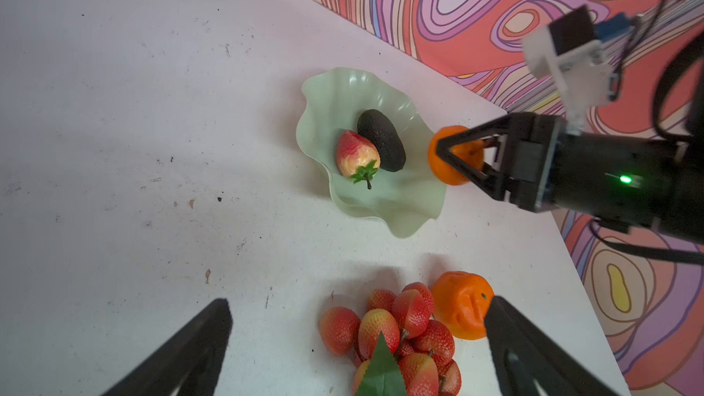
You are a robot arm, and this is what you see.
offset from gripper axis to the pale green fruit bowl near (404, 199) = right 3.0 in, then down 4.6 in
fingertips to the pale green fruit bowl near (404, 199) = 11.3 in
